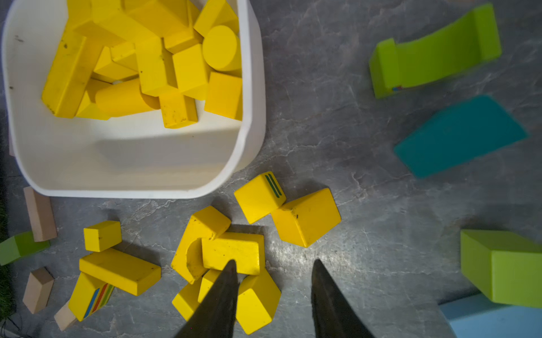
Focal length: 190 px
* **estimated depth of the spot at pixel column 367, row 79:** 15 cm
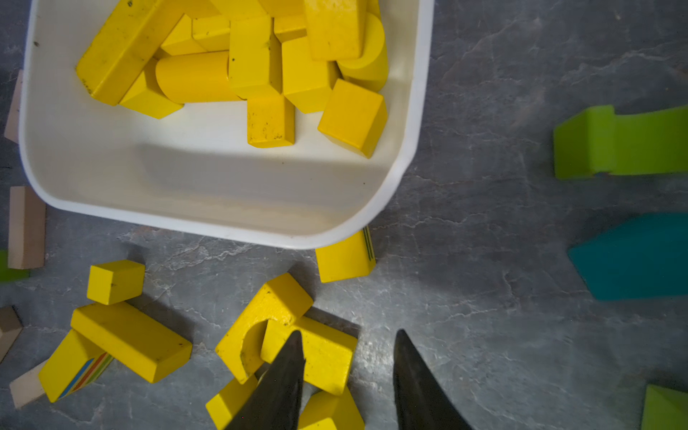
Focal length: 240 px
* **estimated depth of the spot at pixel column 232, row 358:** 15 cm
